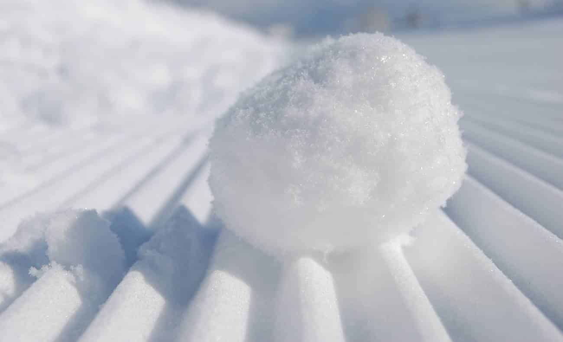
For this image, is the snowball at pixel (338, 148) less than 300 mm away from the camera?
yes
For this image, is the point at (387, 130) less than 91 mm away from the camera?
no
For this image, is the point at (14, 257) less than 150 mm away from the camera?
no
